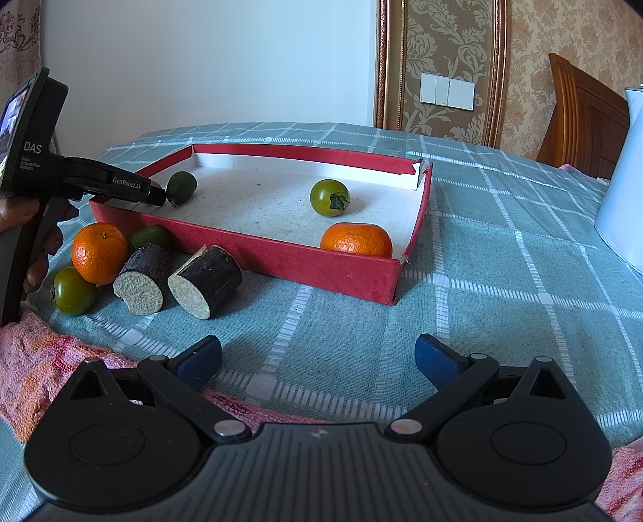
depth to point (x=259, y=318) (cm): 17
distance from camera to point (x=115, y=388) (cm): 6
point (x=261, y=170)/point (x=126, y=60) farther from lens: point (x=126, y=60)
estimated depth of point (x=336, y=422) (cm): 12
